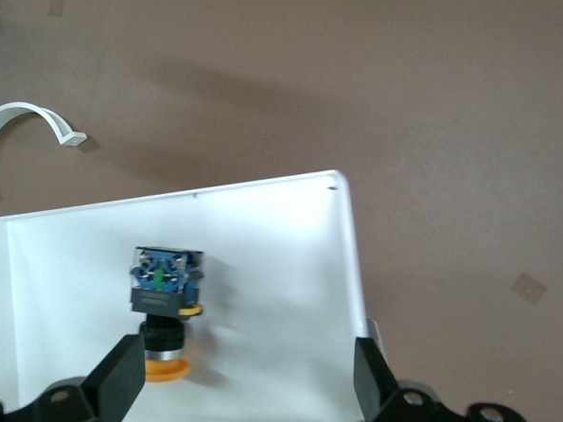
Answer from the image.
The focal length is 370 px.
Pixel x=79, y=398 appears at a camera distance of 4.1 inches.
Pixel x=542, y=250 appears at a camera distance of 15.6 inches.
Pixel x=498, y=92 appears at a camera distance of 15.9 inches.
Pixel x=496, y=356 appears at a camera distance of 15.9 inches.
Pixel x=32, y=285 appears at a camera distance of 10.9 inches.
